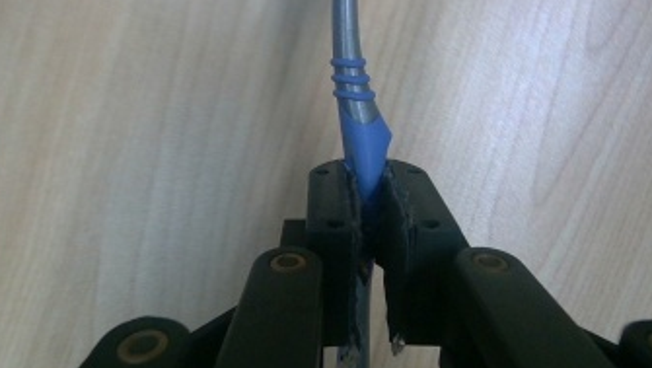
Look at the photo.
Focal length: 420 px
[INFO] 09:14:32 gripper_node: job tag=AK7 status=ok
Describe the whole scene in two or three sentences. A black gripper is closed around a slim blue and grey object. Behind it is a pale surface with a wood-grain pattern. Nothing else is lying on the part of the surface that can be seen.
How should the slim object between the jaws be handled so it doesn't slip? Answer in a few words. Keep a firm, steady grip.
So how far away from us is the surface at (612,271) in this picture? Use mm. 132 mm.
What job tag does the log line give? The job tag is AK7.
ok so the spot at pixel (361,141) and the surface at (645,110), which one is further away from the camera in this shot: The surface at (645,110).
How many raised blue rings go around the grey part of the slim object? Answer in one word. Three
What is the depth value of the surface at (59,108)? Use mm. 141 mm.
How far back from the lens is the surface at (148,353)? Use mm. 58 mm.
